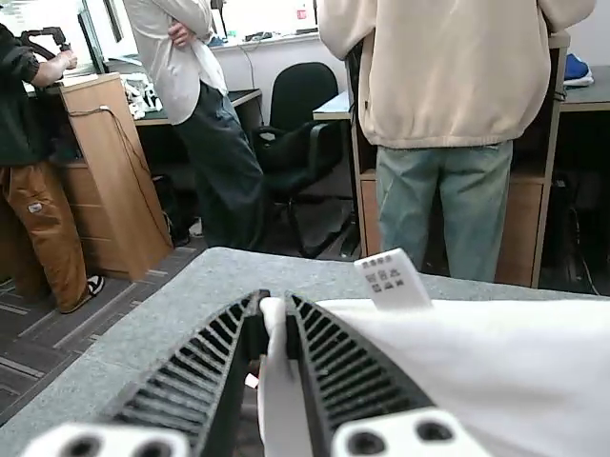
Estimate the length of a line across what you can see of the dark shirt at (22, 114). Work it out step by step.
Real span ≈ 45.2 cm
Edges: (22, 46), (22, 165)
Span in the image = 165 - 46 = 119 px
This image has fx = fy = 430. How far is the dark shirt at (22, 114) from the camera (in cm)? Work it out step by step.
Depth = focal length · real span / span in the image = 430 · 45.2 / 119 = 163.3 cm
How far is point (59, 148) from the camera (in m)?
1.915
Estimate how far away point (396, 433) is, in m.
0.072
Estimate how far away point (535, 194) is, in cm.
121.1
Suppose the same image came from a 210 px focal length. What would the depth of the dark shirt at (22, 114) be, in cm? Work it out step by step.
Depth = focal length · real span / span in the image = 210 · 45.2 / 119 = 79.8 cm
